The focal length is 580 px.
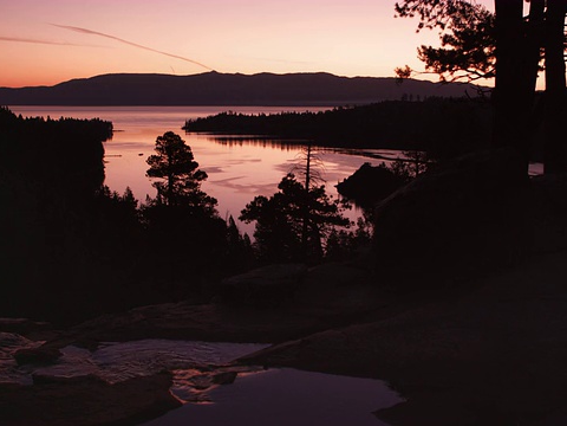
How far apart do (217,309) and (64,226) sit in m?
35.4

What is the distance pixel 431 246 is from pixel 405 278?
0.66m

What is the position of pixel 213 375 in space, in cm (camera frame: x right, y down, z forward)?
(-79, 182, 645)

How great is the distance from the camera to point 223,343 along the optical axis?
7.84 meters

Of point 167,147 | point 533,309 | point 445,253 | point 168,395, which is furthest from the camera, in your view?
point 167,147

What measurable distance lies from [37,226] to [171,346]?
3839 cm

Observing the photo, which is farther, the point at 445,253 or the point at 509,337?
the point at 445,253

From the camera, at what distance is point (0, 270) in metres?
37.3

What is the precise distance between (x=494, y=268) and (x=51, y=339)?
6655mm

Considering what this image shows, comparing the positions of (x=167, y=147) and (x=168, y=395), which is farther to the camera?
(x=167, y=147)

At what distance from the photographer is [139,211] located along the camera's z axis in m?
47.5

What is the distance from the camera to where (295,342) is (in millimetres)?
7345

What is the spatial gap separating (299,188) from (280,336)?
2531cm

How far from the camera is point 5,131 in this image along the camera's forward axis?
7681 centimetres

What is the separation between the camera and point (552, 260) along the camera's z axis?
8.80 meters

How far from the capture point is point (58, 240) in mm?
39842

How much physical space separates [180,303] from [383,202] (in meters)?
3.86

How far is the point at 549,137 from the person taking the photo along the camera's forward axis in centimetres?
1466

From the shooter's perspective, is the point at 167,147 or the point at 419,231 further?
the point at 167,147

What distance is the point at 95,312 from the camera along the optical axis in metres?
29.8

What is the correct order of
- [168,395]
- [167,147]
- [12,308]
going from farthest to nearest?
[167,147] > [12,308] > [168,395]

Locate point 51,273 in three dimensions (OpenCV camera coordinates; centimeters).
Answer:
(-1491, 391, 3679)

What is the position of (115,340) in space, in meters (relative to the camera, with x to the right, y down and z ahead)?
(-2.35, 1.77, 8.02)
